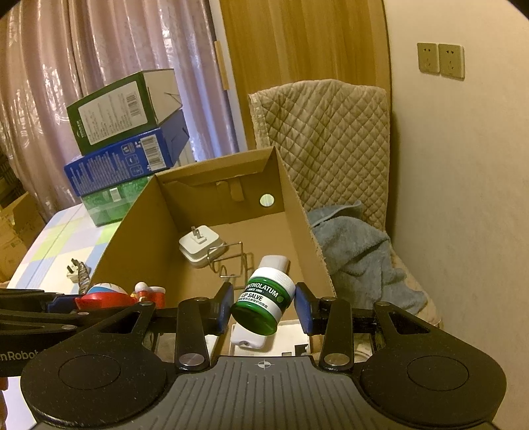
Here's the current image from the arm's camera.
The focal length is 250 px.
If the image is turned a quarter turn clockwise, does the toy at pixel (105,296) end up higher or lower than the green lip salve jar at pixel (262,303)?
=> Higher.
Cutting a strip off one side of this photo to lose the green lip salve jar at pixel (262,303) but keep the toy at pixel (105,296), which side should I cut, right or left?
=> Right.
